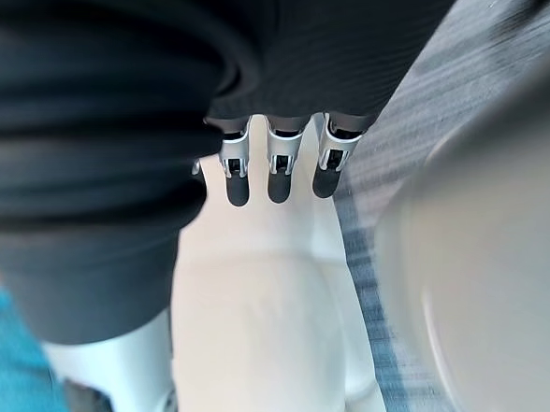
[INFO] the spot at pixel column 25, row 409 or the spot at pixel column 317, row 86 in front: the spot at pixel column 317, row 86
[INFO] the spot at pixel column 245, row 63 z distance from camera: 62 mm
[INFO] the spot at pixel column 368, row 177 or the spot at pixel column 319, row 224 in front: the spot at pixel column 319, row 224
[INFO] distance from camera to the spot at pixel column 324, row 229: 424 mm
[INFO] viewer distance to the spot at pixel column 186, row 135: 55 mm
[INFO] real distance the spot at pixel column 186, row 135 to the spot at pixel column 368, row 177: 559 mm
